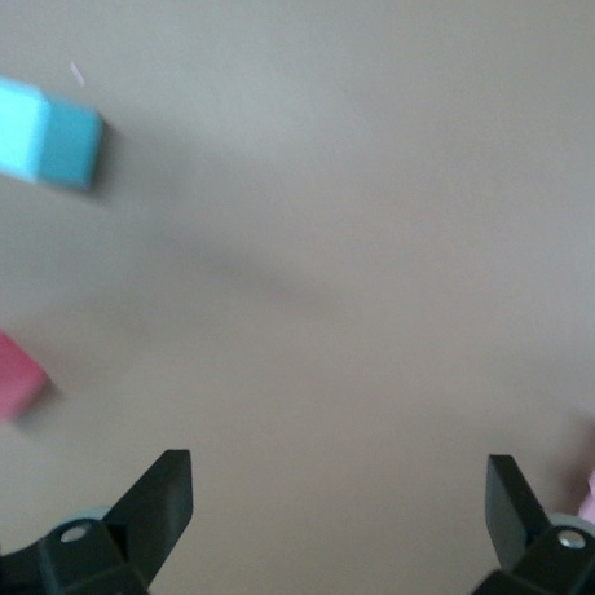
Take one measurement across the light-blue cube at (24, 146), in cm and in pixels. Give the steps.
Physical size ≈ 6.6 cm
Edge pixels: (16, 176), (41, 91)
Size in pixels = √((41 - 16)² + (176 - 91)²) = 89 px
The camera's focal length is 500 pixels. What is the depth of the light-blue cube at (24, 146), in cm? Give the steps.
Distance from the camera = focal length · physical size / size in pixels = 500 · 6.6 / 89 = 37.1 cm
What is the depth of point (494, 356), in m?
0.401
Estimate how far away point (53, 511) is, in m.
0.477
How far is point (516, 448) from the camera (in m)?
0.410
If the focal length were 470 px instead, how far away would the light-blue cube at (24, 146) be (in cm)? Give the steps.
Distance from the camera = focal length · physical size / size in pixels = 470 · 6.6 / 89 = 34.9 cm
